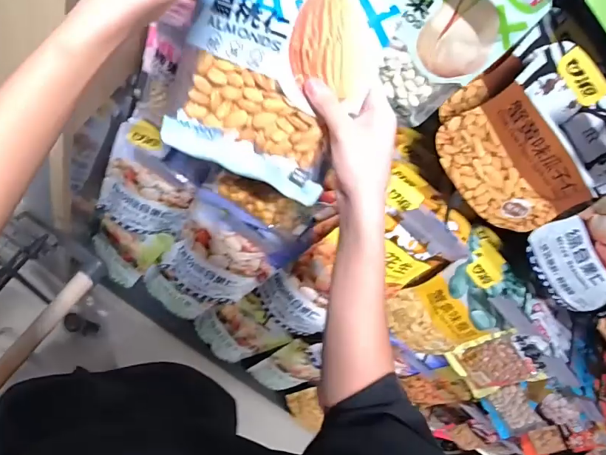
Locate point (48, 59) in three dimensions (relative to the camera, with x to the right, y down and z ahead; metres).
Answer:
(-0.133, -0.095, 0.208)

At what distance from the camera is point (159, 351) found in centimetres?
151.9

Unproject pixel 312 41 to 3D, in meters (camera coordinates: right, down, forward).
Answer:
(0.017, -0.154, 0.363)

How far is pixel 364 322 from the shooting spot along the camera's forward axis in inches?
16.48

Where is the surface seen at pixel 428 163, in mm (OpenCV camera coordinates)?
(186, -90, 637)

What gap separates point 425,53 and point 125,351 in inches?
54.30

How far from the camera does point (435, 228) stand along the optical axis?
55.2 cm

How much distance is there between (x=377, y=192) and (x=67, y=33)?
26.9 centimetres

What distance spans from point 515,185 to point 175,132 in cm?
38.1

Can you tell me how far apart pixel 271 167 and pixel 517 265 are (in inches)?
18.42

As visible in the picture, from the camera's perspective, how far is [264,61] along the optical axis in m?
0.375

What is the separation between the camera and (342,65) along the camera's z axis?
369mm

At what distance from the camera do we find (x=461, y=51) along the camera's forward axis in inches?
15.86

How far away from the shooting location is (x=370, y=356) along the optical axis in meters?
0.428

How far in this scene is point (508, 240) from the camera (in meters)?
0.674

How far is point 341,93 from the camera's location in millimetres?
378
